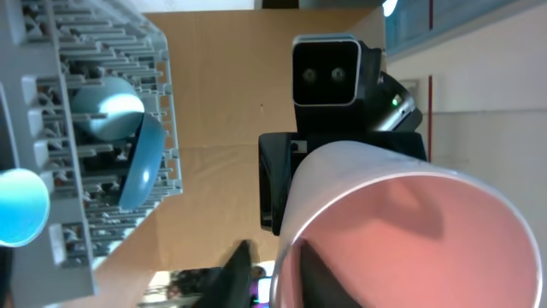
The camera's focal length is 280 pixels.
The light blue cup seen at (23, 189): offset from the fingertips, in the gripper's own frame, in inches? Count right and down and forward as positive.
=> [-11.0, +3.8, +7.3]
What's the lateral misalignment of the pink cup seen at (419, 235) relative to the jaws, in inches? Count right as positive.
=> +2.5
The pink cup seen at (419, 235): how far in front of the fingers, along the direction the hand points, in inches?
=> 0.9
